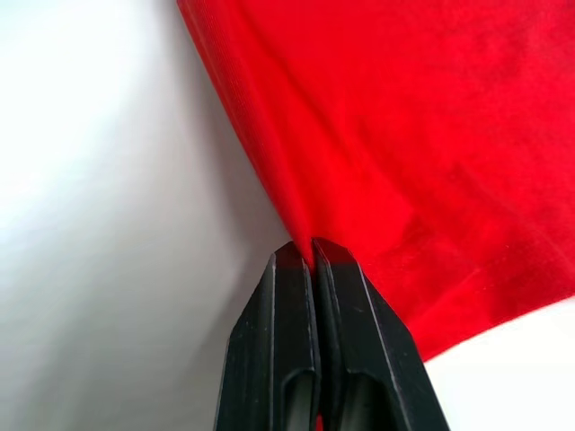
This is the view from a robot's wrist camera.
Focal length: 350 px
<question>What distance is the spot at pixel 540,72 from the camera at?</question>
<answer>About 15 cm.</answer>
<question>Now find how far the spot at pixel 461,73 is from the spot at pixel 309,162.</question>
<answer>I'd say 9 cm.</answer>
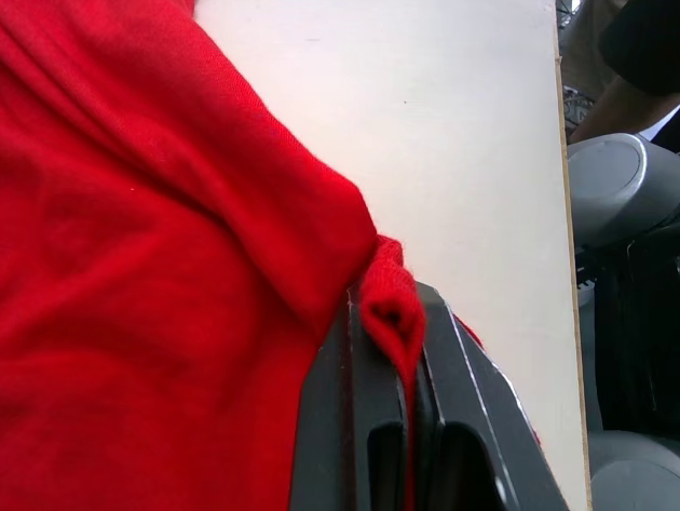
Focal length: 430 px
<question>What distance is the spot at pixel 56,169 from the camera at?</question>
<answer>About 11 cm.</answer>
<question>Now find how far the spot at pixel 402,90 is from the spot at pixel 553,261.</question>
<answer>I'd say 9 cm.</answer>
